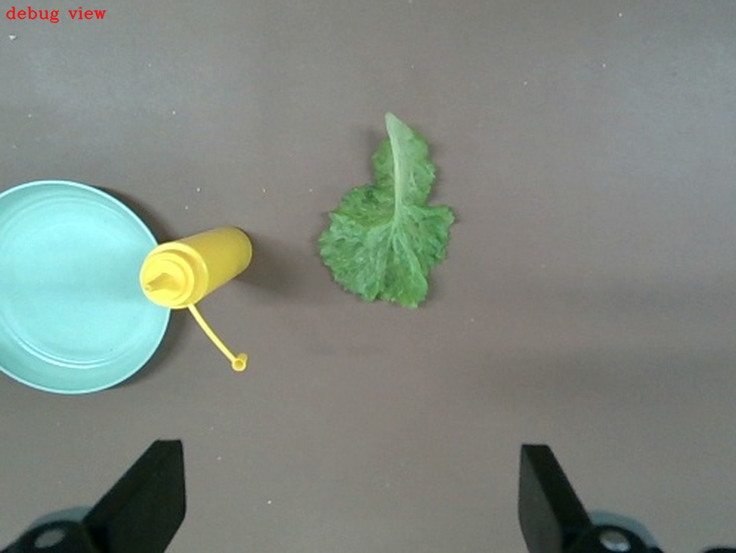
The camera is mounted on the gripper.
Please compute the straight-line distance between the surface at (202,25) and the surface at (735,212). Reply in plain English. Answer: Straight-line distance, the surface at (202,25) to the surface at (735,212): 517 millimetres.
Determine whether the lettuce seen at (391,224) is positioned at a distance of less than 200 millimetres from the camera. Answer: no
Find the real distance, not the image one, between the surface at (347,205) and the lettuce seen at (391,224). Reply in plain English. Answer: The estimated distance from the lettuce seen at (391,224) to the surface at (347,205) is 46 millimetres.
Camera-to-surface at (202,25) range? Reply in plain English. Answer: The surface at (202,25) is at a depth of 505 millimetres.
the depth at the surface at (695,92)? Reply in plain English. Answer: The depth of the surface at (695,92) is 495 millimetres.
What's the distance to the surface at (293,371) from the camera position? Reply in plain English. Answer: The photo places the surface at (293,371) at a depth of 564 millimetres.
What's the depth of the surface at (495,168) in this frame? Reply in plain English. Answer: The surface at (495,168) has a depth from the camera of 518 millimetres.
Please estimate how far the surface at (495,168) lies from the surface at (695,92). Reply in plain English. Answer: The distance of the surface at (495,168) from the surface at (695,92) is about 193 millimetres.
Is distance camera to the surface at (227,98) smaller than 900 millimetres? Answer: yes
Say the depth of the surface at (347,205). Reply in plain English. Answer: The camera sees the surface at (347,205) at a depth of 527 millimetres.
